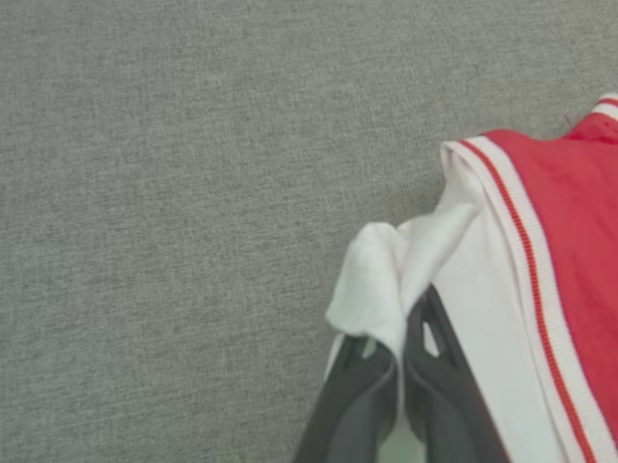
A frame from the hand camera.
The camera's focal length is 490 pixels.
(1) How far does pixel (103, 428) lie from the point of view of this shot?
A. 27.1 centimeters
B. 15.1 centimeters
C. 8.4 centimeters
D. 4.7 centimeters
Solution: B. 15.1 centimeters
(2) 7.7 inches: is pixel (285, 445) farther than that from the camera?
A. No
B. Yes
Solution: A. No
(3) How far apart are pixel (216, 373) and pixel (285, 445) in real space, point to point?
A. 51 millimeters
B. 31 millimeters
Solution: B. 31 millimeters
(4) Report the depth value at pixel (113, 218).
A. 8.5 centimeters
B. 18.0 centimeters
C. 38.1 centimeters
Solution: B. 18.0 centimeters
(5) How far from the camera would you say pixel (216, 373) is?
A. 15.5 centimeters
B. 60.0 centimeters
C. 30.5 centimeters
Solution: A. 15.5 centimeters
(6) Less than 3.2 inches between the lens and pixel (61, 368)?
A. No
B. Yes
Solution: A. No
